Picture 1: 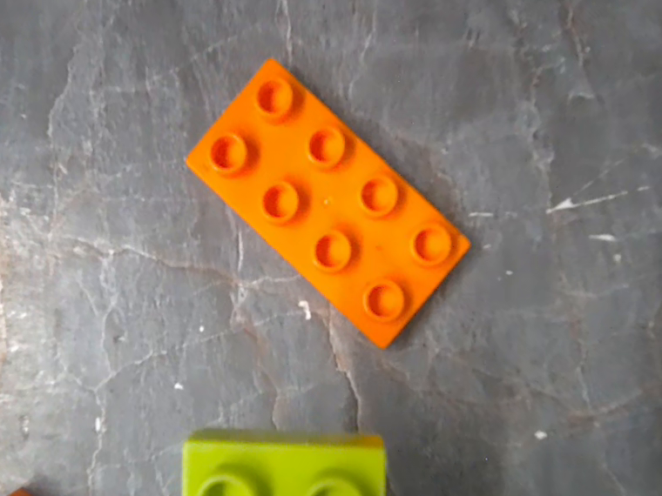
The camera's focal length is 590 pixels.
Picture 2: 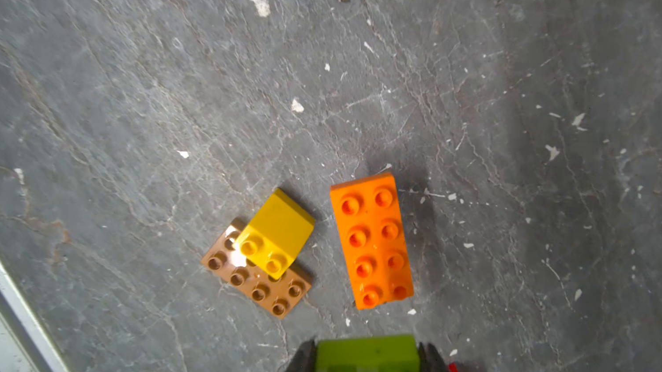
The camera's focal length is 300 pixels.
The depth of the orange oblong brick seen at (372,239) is 14.7 centimeters.
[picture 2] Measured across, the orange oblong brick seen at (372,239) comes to 3.1 centimeters.
